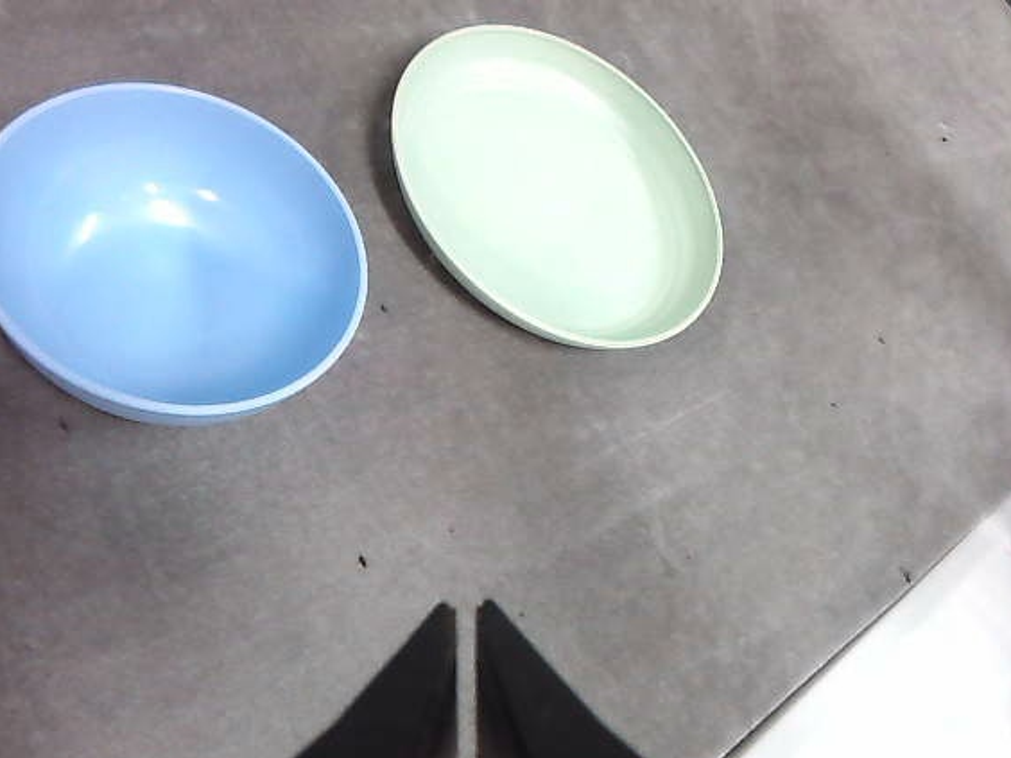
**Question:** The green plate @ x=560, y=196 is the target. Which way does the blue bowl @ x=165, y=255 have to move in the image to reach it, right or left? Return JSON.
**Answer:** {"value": "right"}

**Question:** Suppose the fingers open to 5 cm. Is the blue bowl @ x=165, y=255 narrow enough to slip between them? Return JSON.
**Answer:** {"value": false}

